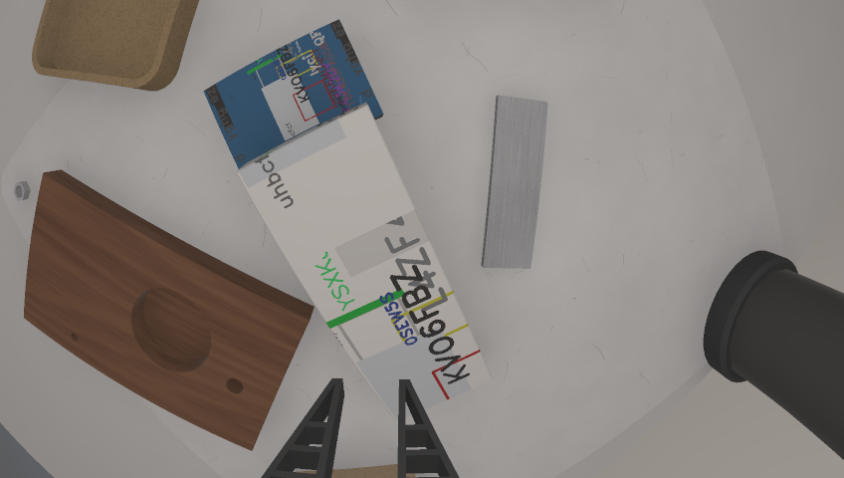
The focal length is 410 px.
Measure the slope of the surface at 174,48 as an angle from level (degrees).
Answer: 90 degrees
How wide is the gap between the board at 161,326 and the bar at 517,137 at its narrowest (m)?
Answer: 0.079 metres
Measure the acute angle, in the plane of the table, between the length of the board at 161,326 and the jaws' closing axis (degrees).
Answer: 27 degrees
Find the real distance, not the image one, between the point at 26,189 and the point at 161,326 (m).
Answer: 0.111 metres
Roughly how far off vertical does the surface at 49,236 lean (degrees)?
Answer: 90 degrees
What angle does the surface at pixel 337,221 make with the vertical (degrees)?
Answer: 81 degrees
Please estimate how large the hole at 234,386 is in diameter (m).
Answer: 0.009 metres
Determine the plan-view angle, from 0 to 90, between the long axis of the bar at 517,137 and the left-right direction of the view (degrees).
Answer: 86 degrees
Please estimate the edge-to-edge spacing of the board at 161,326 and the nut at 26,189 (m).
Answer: 0.020 metres
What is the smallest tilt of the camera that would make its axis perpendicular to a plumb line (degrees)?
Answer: 75 degrees
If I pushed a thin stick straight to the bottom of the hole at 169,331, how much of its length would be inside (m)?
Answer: 0.013 metres
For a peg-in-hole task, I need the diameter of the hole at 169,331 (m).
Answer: 0.044 metres
